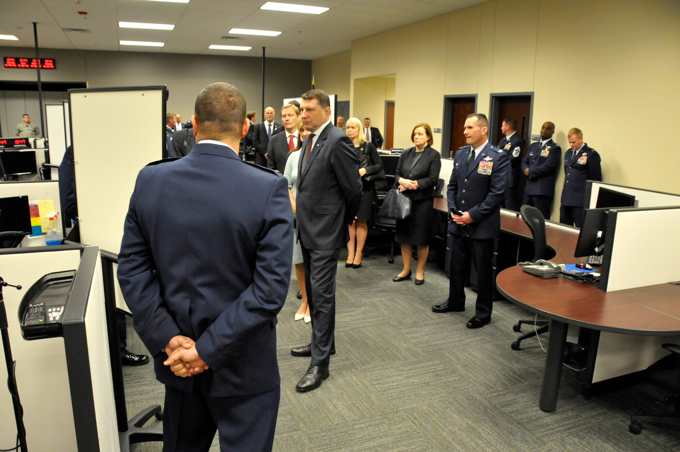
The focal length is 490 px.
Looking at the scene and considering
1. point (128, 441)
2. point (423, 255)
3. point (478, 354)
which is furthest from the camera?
point (423, 255)

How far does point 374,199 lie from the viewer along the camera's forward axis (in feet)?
17.0

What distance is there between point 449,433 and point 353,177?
4.41ft

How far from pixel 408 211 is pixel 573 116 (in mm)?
2988

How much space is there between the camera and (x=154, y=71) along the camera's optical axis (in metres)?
13.4

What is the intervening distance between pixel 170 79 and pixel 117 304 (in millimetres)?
12286

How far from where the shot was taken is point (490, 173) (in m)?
3.36

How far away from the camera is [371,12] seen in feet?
26.2

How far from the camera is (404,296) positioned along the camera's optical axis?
164 inches

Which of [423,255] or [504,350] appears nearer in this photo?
[504,350]

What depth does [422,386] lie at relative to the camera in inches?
106

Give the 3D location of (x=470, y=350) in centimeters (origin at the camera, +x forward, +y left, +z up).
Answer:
(316, -85, -81)

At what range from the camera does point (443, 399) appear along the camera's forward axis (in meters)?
2.57

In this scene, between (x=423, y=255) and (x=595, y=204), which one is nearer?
(x=595, y=204)

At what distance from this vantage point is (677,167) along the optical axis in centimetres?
493

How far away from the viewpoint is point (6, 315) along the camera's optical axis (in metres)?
1.34

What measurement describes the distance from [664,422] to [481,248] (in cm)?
148

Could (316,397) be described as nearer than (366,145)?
Yes

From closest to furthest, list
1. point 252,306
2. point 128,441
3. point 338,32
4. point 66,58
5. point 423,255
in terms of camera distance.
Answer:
1. point 252,306
2. point 128,441
3. point 423,255
4. point 338,32
5. point 66,58

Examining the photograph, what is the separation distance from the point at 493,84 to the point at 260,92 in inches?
348

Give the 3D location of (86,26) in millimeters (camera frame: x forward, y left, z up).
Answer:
(9430, 4922, 3861)

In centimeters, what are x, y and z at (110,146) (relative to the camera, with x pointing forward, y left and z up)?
(234, 110, 38)

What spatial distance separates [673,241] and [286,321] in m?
2.48
